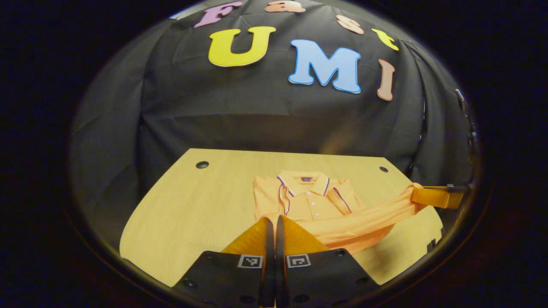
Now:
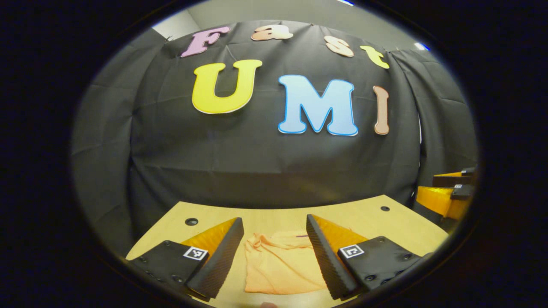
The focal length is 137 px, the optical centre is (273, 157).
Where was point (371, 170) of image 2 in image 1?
[371, 128]
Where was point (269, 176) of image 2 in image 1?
[278, 120]
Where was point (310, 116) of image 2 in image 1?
[318, 73]
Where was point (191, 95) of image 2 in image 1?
[207, 53]
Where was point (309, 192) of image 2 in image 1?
[313, 139]
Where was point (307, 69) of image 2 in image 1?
[317, 37]
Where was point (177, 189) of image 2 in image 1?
[189, 135]
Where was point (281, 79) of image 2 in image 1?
[292, 42]
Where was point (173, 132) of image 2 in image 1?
[188, 85]
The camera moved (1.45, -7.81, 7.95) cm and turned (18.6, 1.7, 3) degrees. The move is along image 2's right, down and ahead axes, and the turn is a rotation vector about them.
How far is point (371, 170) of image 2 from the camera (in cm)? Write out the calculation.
In image 1: (371, 128)
Lens distortion: too large to triangulate
Depth: about 59.5 cm
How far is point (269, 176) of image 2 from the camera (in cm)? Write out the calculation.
In image 1: (278, 120)
Lens distortion: too large to triangulate
Depth: about 57.3 cm
